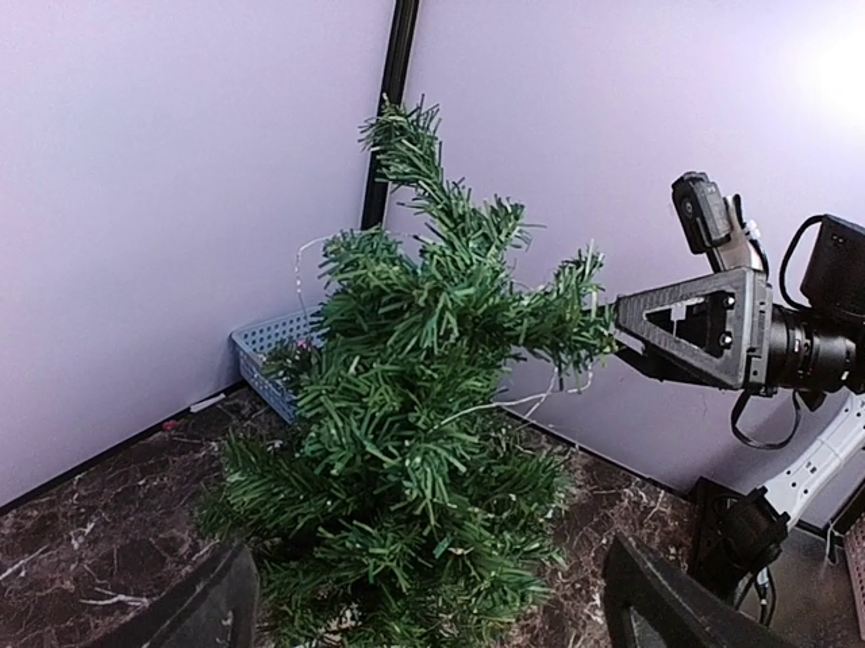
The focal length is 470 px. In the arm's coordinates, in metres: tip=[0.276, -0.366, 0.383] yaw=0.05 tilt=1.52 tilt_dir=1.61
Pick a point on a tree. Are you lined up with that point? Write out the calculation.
Tree: at (403, 469)
Going straight down, the gripper lands: below the picture
Gap right in the picture: about -0.005 m
Gap up in the picture: about 0.066 m
Picture right, in the arm's axes = (cos(yaw), sin(yaw)) = (cos(0.05), sin(0.05)) = (0.999, 0.050)
Picture up, in the arm's axes = (-sin(yaw), cos(yaw)) = (-0.050, 0.999)
Move = gap right * picture right + gap up * picture up = -0.005 * (0.999, 0.050) + 0.066 * (-0.050, 0.999) = (-0.008, 0.066) m
New position = tip + move = (0.276, -0.366) + (-0.008, 0.066) = (0.268, -0.300) m
Distance to move = sqrt((-0.008)^2 + 0.066^2) = 0.066 m
Lined up (within 0.02 m)? 0.066 >= 0.02, so no
